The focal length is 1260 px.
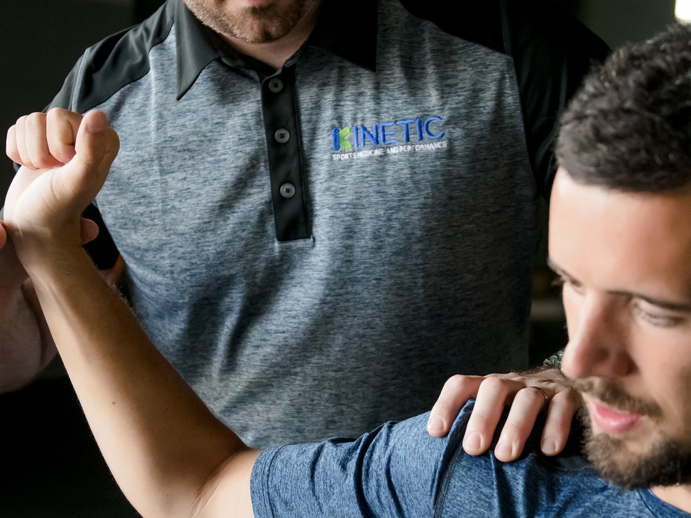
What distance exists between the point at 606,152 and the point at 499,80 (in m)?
0.49

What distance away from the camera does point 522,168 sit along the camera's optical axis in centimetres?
140

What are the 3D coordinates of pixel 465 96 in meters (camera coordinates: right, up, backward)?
(0.13, 0.18, -1.39)

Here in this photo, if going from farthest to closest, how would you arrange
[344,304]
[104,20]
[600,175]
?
[104,20], [344,304], [600,175]

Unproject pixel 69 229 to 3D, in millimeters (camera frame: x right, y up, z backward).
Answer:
(-256, 27, -1157)

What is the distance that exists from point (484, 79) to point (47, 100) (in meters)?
3.75

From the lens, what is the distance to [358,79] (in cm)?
140

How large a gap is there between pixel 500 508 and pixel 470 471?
4cm

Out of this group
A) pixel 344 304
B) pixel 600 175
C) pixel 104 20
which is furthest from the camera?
pixel 104 20

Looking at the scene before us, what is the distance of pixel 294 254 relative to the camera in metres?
1.38

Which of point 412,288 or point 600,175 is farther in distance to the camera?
point 412,288

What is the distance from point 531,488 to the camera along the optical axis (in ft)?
3.51

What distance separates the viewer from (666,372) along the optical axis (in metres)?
0.92

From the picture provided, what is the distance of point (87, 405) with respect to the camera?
1.15m

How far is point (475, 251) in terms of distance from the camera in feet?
4.55

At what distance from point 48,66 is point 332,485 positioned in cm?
401

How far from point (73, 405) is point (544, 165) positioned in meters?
3.66

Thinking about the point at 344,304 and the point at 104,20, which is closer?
the point at 344,304

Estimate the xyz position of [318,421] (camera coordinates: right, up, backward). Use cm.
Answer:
(-3, -18, -139)

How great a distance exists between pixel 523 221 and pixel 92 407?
537 millimetres

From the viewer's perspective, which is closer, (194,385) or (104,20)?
(194,385)

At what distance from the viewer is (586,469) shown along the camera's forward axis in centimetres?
107

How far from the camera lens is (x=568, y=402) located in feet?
3.55
